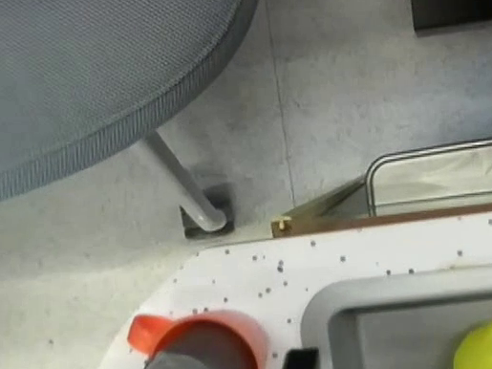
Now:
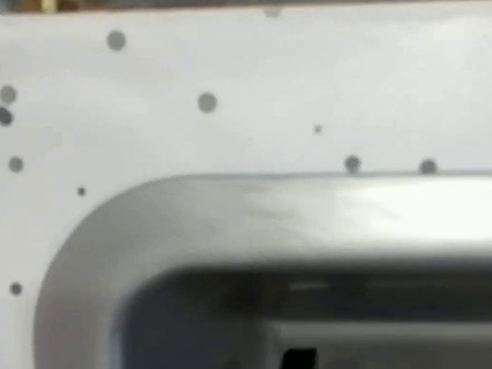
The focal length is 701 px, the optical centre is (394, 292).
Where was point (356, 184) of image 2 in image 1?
[391, 278]
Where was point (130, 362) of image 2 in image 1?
[326, 338]
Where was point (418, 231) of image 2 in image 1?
[411, 289]
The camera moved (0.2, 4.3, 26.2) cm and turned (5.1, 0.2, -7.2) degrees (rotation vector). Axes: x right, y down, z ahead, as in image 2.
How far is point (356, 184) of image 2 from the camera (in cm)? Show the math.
Same point in image 1: (391, 278)
Lens distortion: small
Without the rotation = (391, 278) rotated by (-5.1, -0.2, 7.2) degrees = (386, 340)
Shift in y = 340 - 184 = 156 px
Pixels from centre = 340 - 292 = 48 px
Depth = (focal length × move down - pixels from centre × move ahead) / shift = (701 × 4.3 - 48 × 26.2) / 156 = (3014.3 - 1257.6) / 156 = 1756.7 / 156 = 11.3 cm
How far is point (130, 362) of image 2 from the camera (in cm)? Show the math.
Same point in image 1: (326, 338)
Lens distortion: small
Without the rotation = (326, 338) rotated by (-5.1, -0.2, 7.2) degrees = (314, 392)
Shift in x = 314 - 130 = 184 px
Pixels from centre = 314 - 394 = -80 px
Depth = (focal length × move right - pixels from centre × move ahead) / shift = (701 × 0.2 - (-80) × 26.2) / 184 = (140.2 - (-2096)) / 184 = 2236.2 / 184 = 12.2 cm
